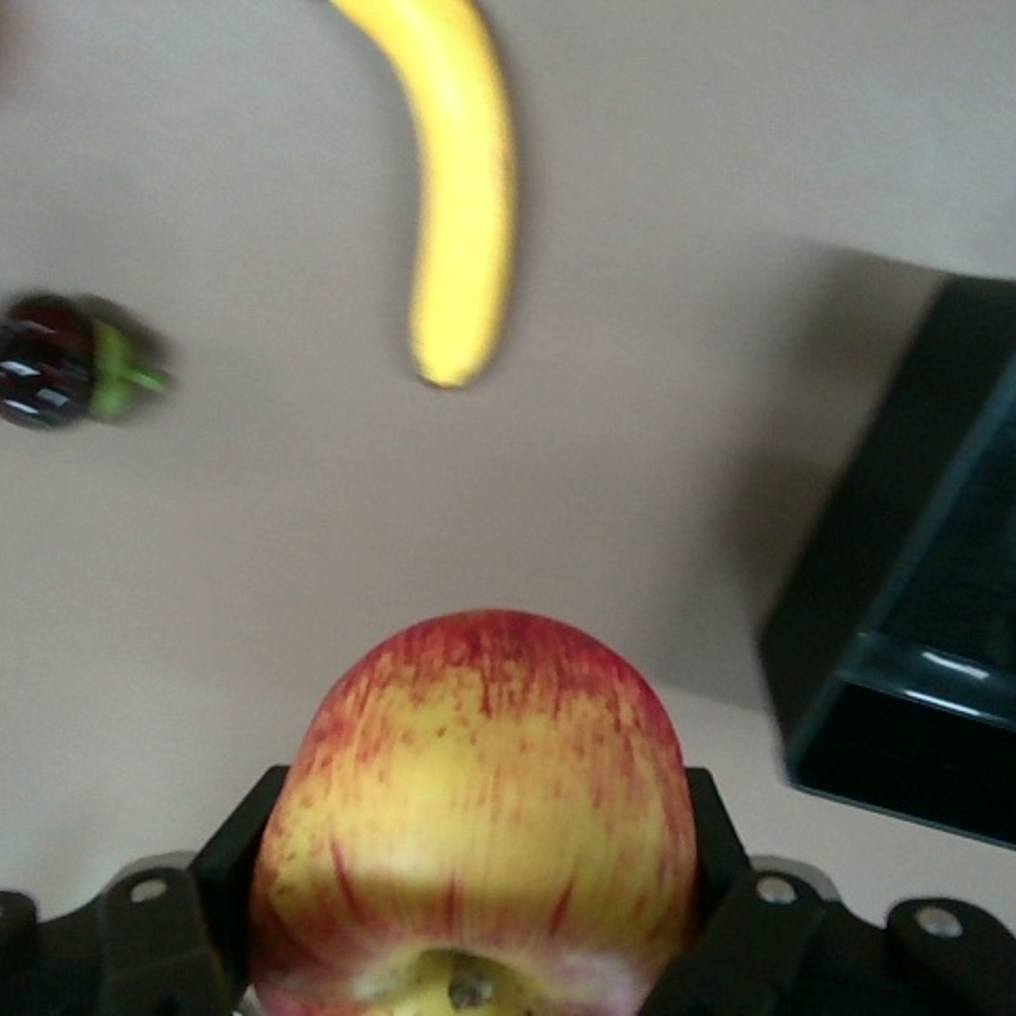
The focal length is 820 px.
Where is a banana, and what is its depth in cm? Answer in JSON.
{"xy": [434, 43], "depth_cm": 31.2}
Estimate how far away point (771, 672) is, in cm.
42.7
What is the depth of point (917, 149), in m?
0.36
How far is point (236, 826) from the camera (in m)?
0.13
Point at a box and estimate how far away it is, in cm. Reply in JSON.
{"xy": [985, 640], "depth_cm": 45.9}
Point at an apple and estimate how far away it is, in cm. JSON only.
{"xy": [481, 835], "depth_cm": 10.2}
